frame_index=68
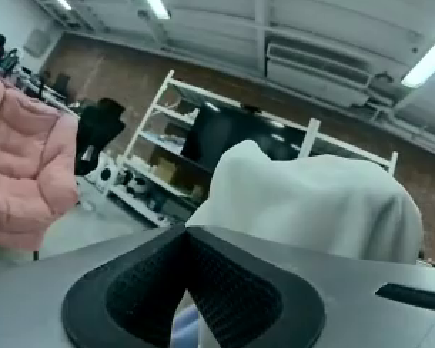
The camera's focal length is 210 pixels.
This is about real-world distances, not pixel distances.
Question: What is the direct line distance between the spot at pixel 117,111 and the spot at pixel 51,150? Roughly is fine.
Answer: 99 cm

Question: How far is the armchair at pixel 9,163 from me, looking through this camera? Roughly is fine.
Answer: 85 cm

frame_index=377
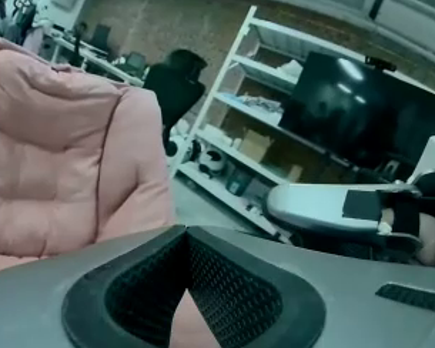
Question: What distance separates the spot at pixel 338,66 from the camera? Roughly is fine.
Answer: 150 cm

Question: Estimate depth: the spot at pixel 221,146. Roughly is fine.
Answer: 210 cm

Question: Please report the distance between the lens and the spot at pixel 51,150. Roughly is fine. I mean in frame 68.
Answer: 103 cm

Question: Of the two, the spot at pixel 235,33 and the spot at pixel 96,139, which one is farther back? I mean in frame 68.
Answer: The spot at pixel 235,33

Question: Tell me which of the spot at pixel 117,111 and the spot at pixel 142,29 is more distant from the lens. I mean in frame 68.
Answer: The spot at pixel 142,29

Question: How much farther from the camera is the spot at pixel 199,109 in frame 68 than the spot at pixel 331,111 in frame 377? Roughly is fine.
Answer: 96 cm

